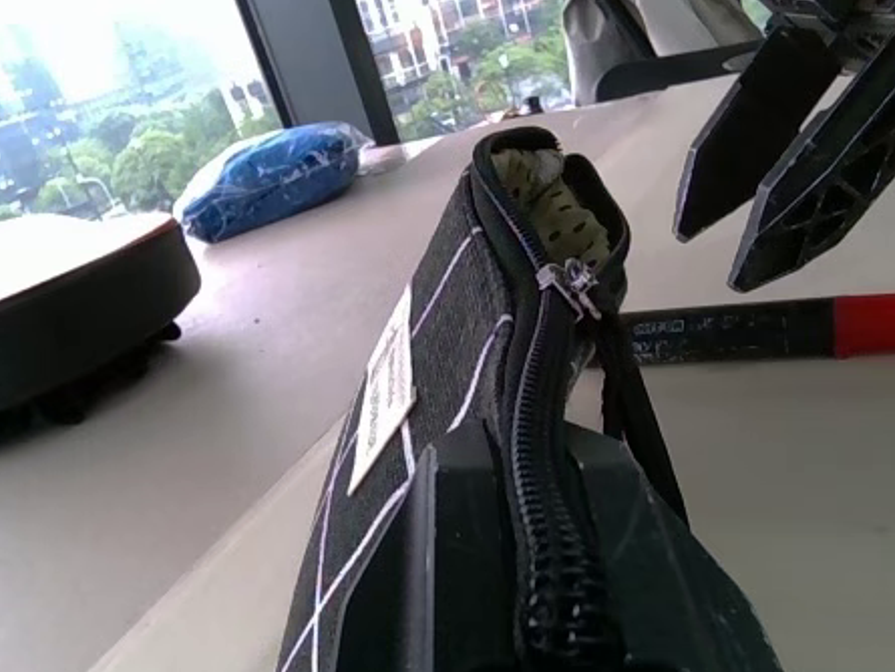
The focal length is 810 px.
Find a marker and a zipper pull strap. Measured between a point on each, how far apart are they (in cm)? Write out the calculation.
Marker: at (841, 328), depth ≈ 22.7 cm
Zipper pull strap: at (568, 278), depth ≈ 11.0 cm
Gap in the image plane ≈ 9.6 cm
Depth gap = 22.7 − 11.0 = 11.7 cm
Straight-line distance = √(gap in the image plane² + depth gap²) = √(9.6² + 11.7²) = 15.1 cm
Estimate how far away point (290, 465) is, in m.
0.28
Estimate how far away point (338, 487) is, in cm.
16.6
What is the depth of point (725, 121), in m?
0.24
